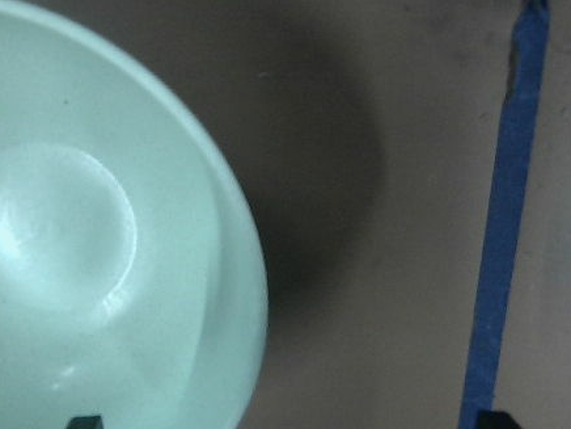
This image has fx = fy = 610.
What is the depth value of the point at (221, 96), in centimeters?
17.2

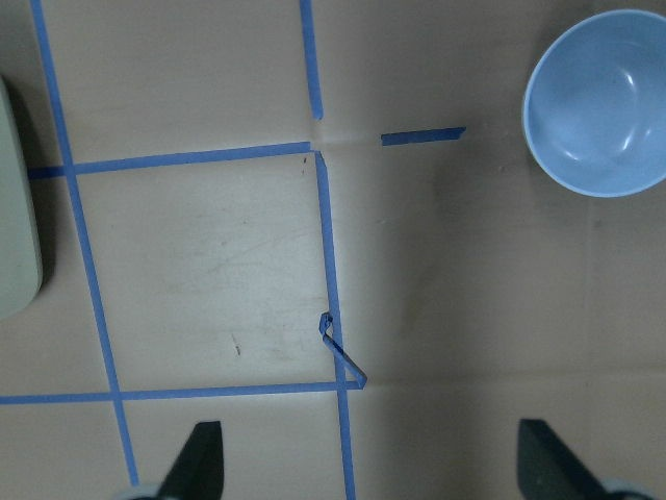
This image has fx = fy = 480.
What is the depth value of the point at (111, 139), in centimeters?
44.5

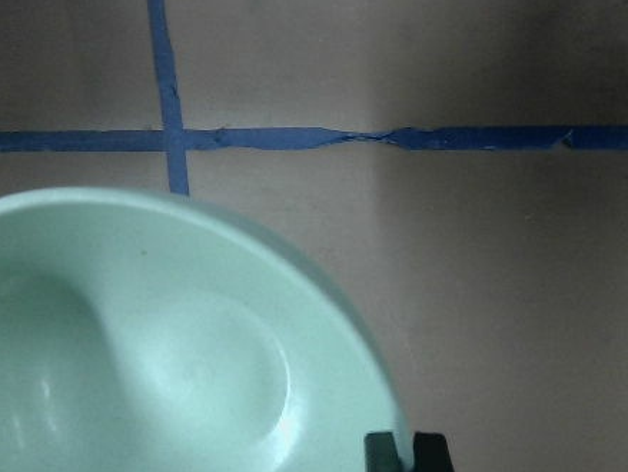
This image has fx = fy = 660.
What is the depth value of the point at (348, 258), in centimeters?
31.0

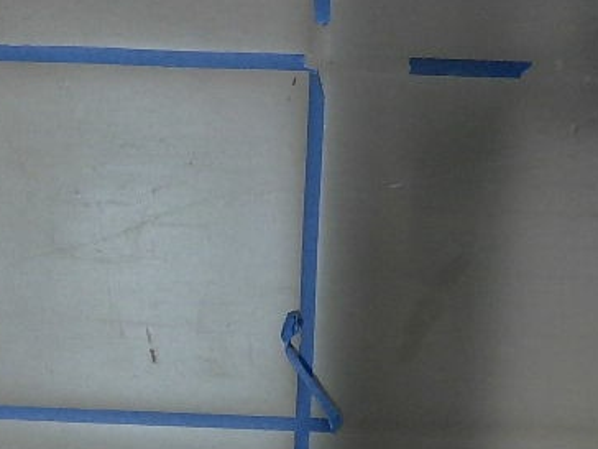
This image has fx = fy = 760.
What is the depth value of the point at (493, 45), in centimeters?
46.0

